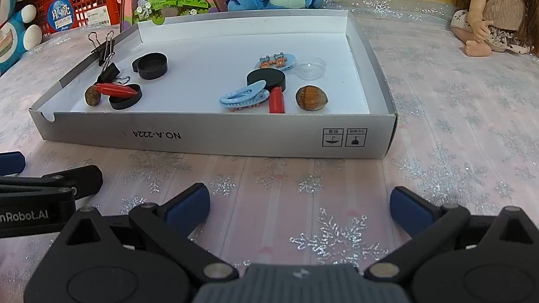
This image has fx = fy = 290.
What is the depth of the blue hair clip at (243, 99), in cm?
23.1
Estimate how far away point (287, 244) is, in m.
0.134
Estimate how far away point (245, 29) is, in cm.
35.2
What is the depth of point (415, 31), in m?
0.383
